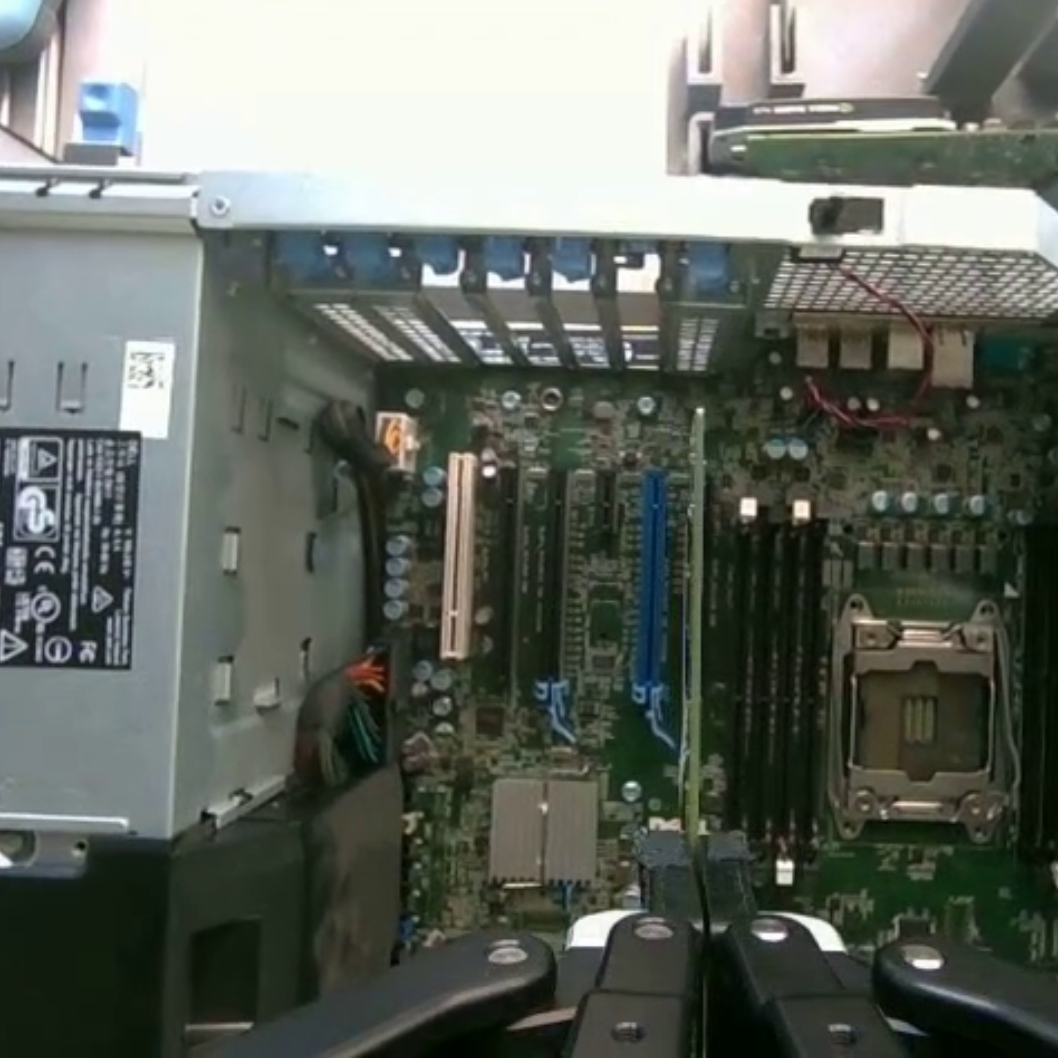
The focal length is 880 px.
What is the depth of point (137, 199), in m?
0.234
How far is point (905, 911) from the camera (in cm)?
37.2
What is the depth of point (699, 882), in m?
0.122
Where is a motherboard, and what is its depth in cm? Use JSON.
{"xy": [795, 599], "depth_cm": 37.5}
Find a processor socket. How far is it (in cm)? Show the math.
Location: (920, 713)
Endpoints: (916, 820), (922, 624)
Apparent span = sqrt((922 - 916)**2 + (820 - 624)**2) = 196 px
True span ~ 8.3 cm
Depth = focal length * true span / apparent span = 880 * 8.3 / 196 = 37.3 cm
